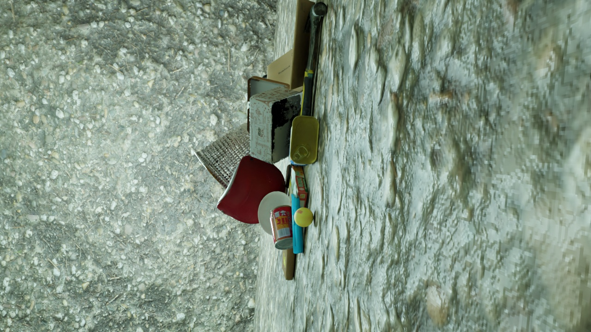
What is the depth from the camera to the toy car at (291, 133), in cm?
106.9
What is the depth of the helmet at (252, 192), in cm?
125.3
